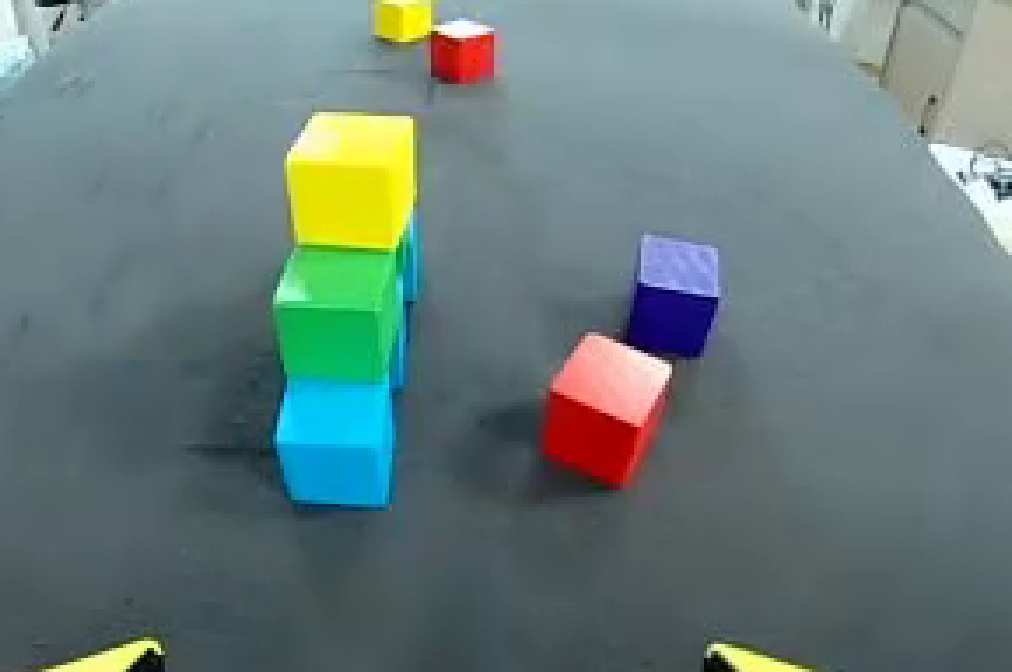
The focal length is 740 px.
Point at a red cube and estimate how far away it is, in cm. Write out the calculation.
Pixel: (611, 390)
Edges: (578, 468), (630, 349)
Apparent size = sqrt((630 - 578)^2 + (468 - 349)^2) = 130 px
Physical size ≈ 4.0 cm
Depth = focal length * physical size / apparent size = 740 * 4.0 / 130 = 22.8 cm
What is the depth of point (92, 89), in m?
0.46
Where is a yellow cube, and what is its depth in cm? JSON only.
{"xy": [351, 162], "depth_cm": 19.0}
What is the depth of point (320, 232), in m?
0.20
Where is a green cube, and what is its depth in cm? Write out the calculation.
Pixel: (337, 309)
Edges: (337, 250), (337, 379)
Apparent size = 379 - 250 = 129 px
Physical size ≈ 3.7 cm
Depth = focal length * physical size / apparent size = 740 * 3.7 / 129 = 21.2 cm
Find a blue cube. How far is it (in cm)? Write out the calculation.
Pixel: (337, 425)
Edges: (274, 441), (393, 445)
Apparent size = sqrt((393 - 274)^2 + (445 - 441)^2) = 119 px
Physical size ≈ 3.3 cm
Depth = focal length * physical size / apparent size = 740 * 3.3 / 119 = 20.5 cm
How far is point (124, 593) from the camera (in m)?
0.20
